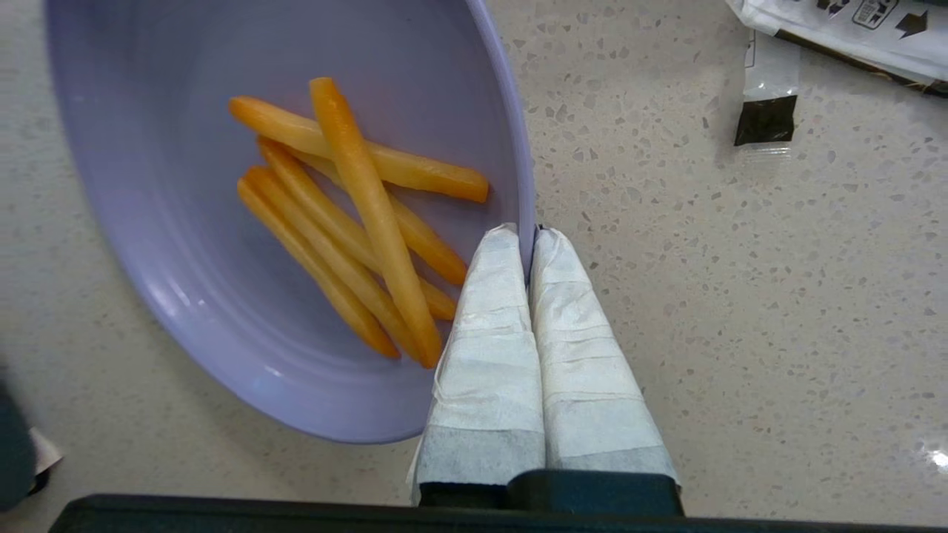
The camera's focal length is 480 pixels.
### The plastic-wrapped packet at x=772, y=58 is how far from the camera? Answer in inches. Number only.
6.4

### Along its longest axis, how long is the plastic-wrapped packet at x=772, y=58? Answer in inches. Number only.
1.5

